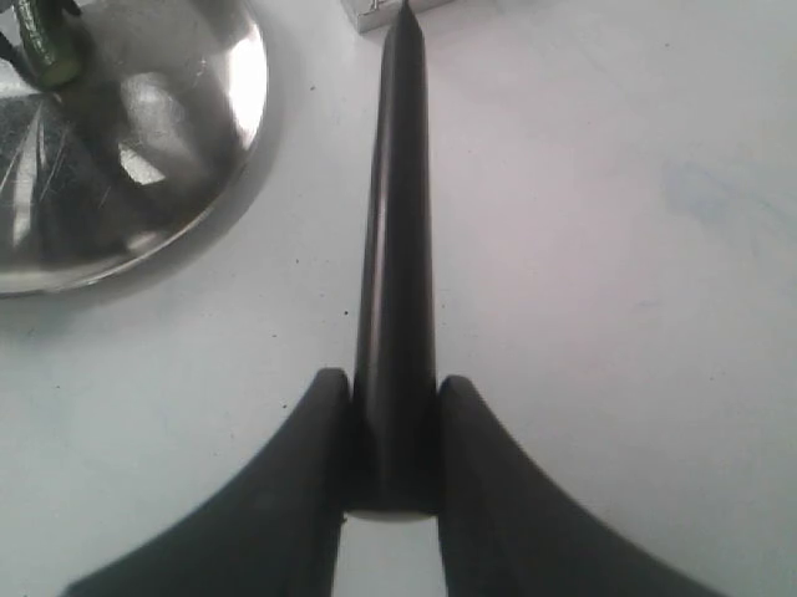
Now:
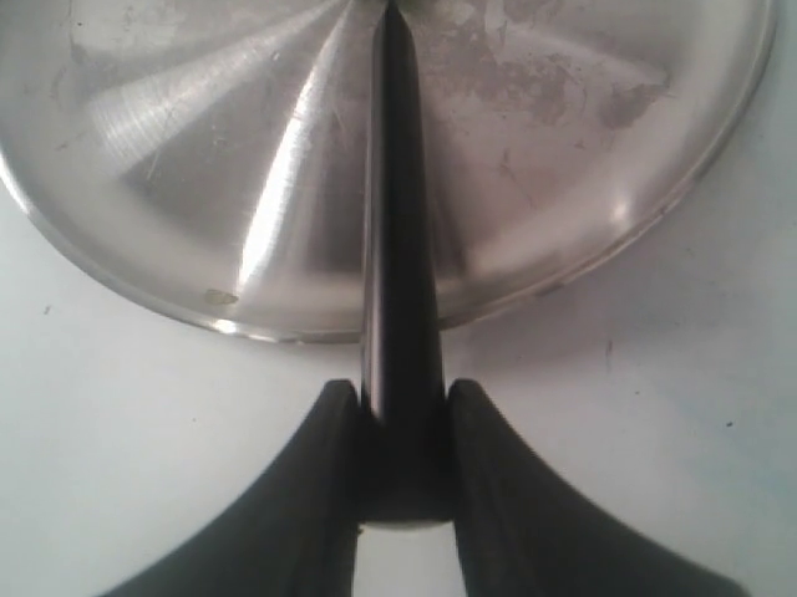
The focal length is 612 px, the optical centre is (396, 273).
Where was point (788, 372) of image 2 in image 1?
[116, 397]
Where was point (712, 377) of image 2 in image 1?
[82, 387]
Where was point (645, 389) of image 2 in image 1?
[49, 382]
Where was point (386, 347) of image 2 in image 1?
moved
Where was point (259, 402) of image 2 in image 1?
out of view
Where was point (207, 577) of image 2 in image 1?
on the gripper
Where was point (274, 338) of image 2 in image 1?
out of view
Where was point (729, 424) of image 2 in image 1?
[75, 411]
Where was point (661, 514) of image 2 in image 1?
[18, 438]
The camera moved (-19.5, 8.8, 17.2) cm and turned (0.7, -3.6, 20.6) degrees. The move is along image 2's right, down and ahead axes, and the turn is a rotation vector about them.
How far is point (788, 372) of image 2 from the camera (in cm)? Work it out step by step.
Same point in image 1: (116, 397)
Lens distortion: small
Corrected for the turn = (116, 397) rotated by (-0.7, 3.6, -20.6) degrees = (221, 484)
Parallax in x = 221 - 788 = -567 px
Pixels from centre = 221 - 396 = -175 px
Depth = (focal length * move right - pixels from centre * move ahead) / parallax = (612 * (-19.5) - (-175) * 17.2) / (-567) = (-11934 - (-3010)) / (-567) = -8924 / (-567) = 15.7 cm
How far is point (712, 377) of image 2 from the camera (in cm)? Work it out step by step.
Same point in image 1: (82, 387)
Lens distortion: small
Corrected for the turn = (82, 387) rotated by (-0.7, 3.6, -20.6) degrees = (187, 486)
Parallax in x = 187 - 712 = -525 px
Pixels from centre = 187 - 396 = -209 px
Depth = (focal length * move right - pixels from centre * move ahead) / parallax = (612 * (-19.5) - (-209) * 17.2) / (-525) = (-11934 - (-3594.8)) / (-525) = -8339.2 / (-525) = 15.9 cm
